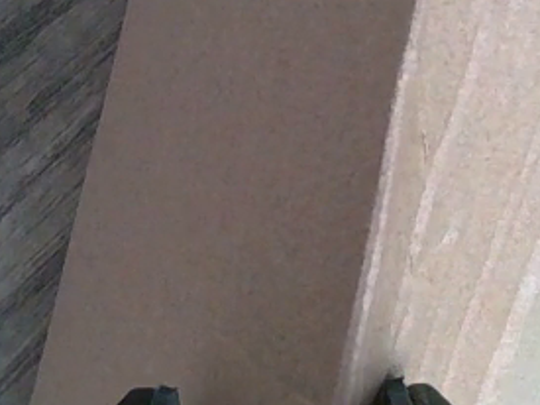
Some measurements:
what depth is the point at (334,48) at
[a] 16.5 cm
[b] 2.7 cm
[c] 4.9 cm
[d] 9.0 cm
d
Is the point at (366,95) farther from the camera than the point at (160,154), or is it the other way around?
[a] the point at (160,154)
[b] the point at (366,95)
a
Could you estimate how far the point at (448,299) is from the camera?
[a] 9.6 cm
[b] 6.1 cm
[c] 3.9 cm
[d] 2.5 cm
a
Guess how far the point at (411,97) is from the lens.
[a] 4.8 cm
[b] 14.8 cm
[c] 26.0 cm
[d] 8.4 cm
d
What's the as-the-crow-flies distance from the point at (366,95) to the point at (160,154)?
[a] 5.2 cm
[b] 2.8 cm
a
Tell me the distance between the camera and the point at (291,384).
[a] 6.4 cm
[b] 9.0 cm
b
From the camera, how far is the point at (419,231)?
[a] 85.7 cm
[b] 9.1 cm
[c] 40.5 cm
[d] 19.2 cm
b
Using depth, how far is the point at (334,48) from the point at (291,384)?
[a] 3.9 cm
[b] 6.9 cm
a
